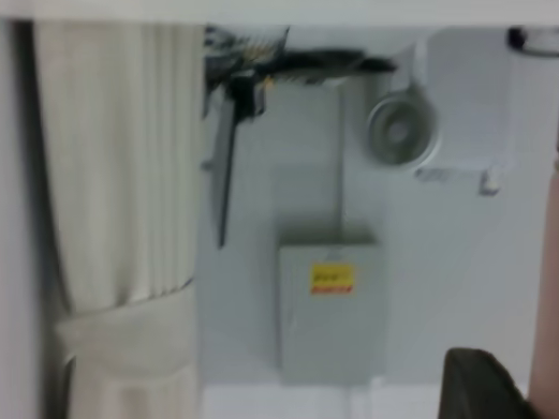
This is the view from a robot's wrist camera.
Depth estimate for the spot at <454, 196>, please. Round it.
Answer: 3.0 metres
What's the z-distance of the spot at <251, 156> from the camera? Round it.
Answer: 3.0 metres
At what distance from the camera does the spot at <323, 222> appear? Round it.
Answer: 3.0 metres
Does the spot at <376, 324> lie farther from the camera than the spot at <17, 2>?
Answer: yes
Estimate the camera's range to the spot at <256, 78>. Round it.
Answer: 2.0 metres
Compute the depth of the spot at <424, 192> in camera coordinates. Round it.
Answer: 3.0 metres
